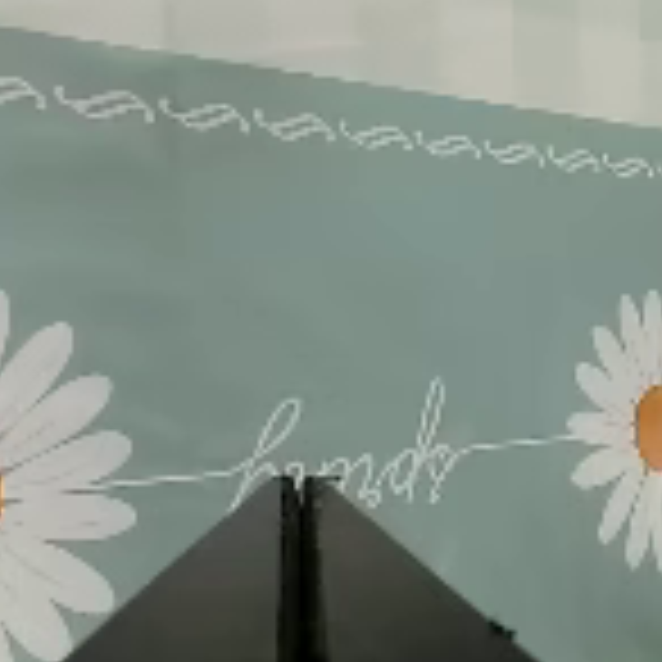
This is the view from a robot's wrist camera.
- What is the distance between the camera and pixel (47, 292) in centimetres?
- 31.5cm
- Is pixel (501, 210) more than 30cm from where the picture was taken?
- yes
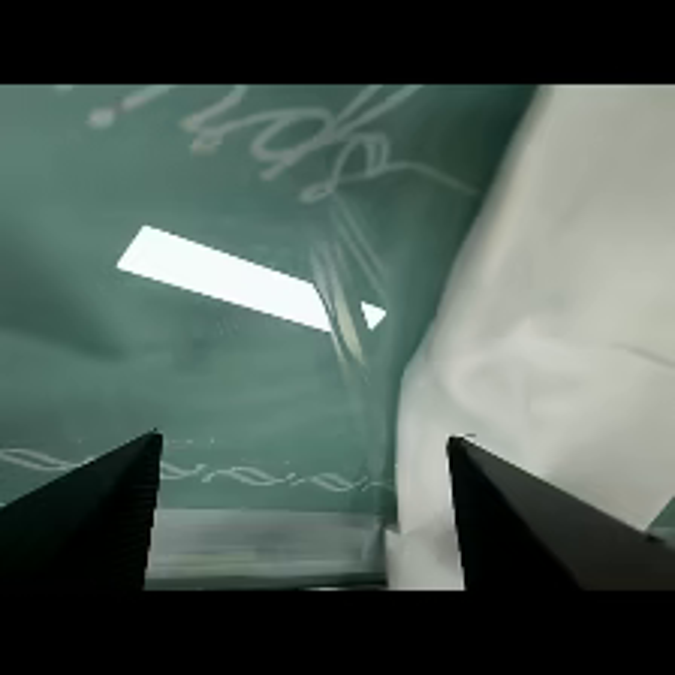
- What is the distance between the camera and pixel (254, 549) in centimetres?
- 38.7cm
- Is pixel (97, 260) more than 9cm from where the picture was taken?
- yes
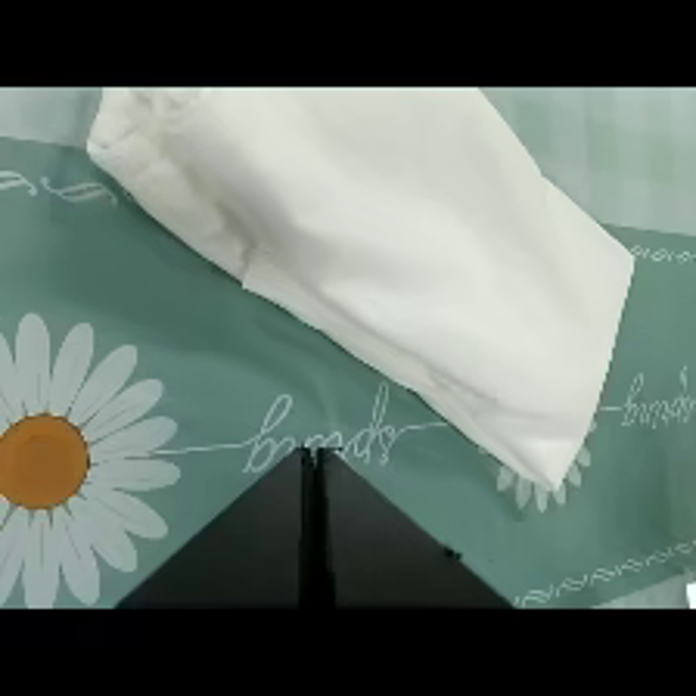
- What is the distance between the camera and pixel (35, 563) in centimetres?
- 29.7cm
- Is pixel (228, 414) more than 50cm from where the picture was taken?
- no
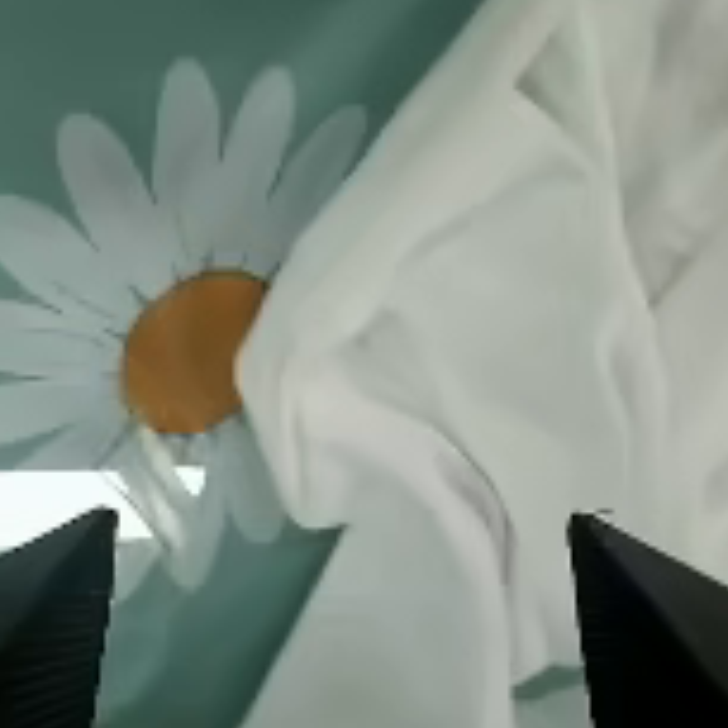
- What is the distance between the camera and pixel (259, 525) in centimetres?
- 27.8cm
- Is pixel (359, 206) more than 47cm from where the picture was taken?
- no
